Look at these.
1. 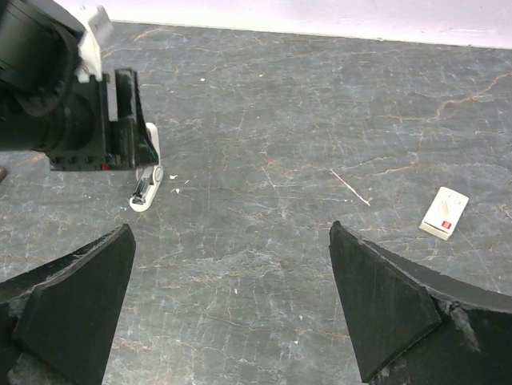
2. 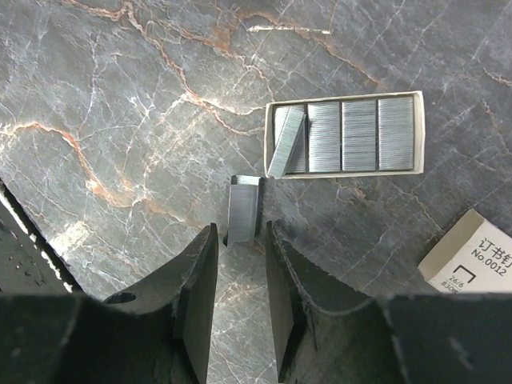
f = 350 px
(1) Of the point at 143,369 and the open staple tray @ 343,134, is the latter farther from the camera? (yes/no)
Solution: yes
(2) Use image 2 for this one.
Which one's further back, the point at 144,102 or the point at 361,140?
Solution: the point at 144,102
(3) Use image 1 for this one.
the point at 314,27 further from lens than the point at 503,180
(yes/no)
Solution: yes
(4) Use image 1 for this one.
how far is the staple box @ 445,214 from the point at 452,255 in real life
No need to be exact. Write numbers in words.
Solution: four centimetres
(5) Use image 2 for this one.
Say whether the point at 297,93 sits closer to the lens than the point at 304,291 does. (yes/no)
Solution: no
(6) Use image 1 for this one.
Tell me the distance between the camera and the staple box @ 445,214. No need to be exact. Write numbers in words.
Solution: thirty-nine centimetres
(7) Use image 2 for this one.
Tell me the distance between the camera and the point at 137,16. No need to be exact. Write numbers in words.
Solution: fifteen centimetres
